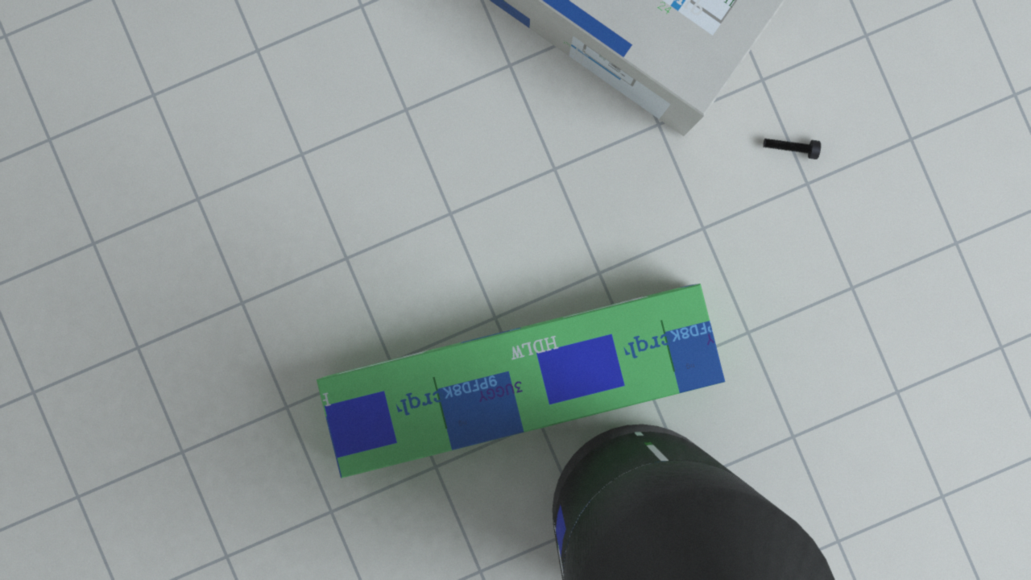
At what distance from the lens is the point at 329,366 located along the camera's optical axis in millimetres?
663

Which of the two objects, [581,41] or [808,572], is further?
[581,41]

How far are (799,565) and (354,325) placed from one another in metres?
0.311

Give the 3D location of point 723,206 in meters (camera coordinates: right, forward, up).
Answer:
(0.105, 0.664, 0.042)

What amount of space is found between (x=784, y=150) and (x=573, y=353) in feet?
0.493

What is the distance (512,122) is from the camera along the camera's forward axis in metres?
0.664

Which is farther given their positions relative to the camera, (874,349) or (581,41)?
(874,349)

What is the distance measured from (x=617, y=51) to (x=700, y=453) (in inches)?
7.18

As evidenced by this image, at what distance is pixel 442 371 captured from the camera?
24.62 inches

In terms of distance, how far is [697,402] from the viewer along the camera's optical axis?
662 millimetres

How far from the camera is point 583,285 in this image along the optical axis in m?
0.663

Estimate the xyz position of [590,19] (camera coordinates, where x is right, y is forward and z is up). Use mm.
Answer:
(34, 592, 121)

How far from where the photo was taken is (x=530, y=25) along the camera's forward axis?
2.151 feet

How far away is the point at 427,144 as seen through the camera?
66.4cm

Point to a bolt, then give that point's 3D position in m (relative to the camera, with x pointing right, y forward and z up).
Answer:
(795,147), at (0.139, 0.657, 0.071)

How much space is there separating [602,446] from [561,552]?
0.091 m

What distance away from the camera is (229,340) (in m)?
0.663
